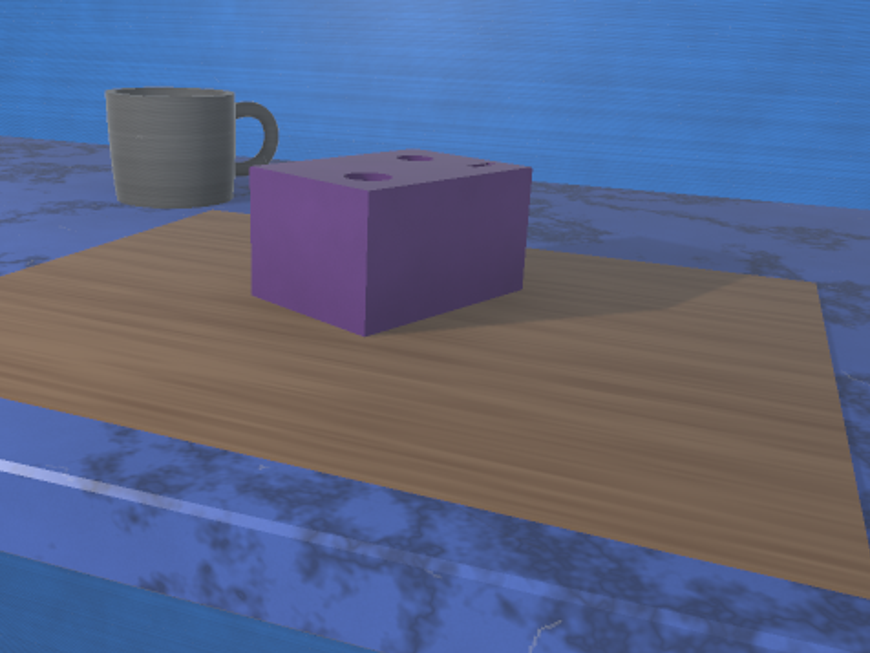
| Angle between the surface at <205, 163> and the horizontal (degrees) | 87 |
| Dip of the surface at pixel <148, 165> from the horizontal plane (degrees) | 87 |
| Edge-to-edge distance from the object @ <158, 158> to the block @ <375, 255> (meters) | 0.17 |
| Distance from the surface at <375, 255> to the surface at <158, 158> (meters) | 0.26 |
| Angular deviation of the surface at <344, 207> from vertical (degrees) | 0 |
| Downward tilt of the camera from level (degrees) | 19 |
